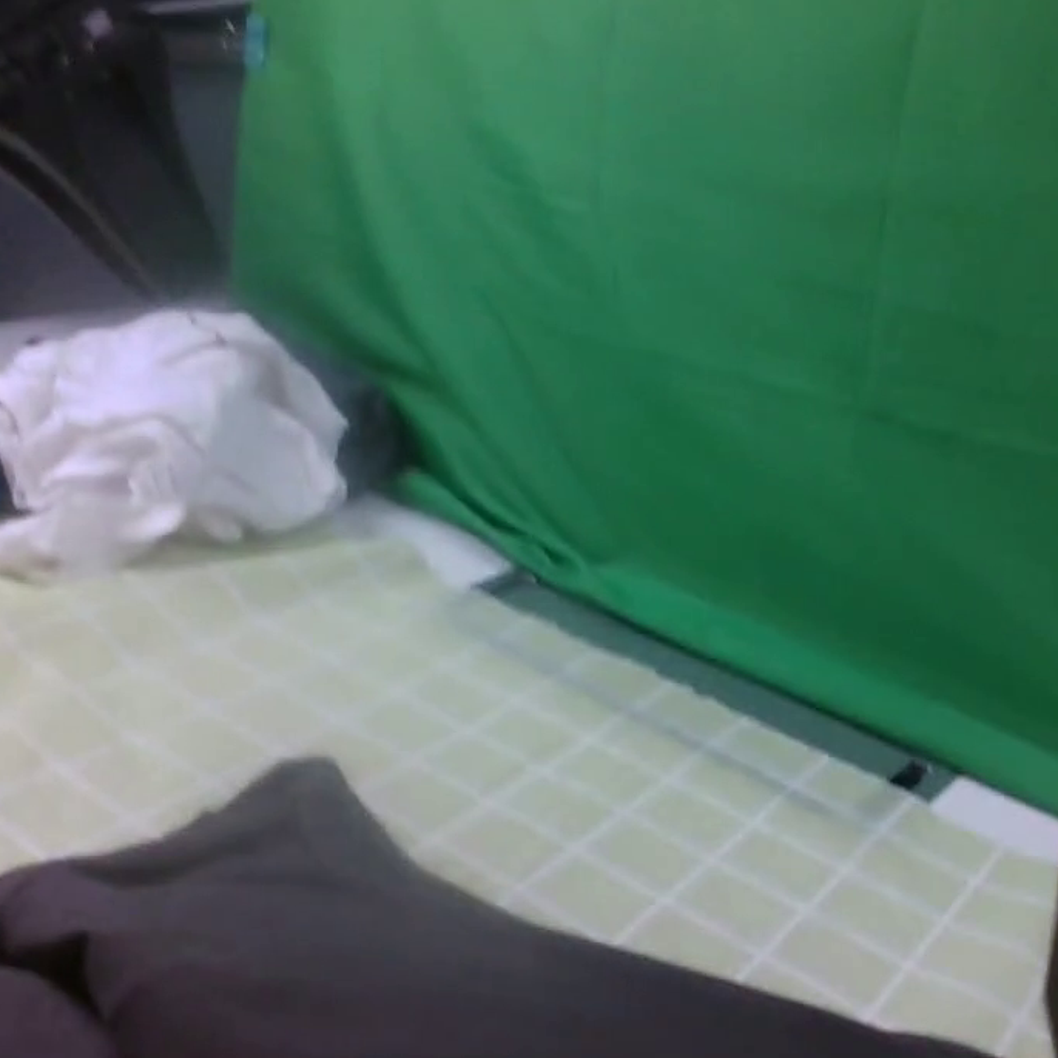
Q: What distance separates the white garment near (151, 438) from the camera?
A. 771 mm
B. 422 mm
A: A
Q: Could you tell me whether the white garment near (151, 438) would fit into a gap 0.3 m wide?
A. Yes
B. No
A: A
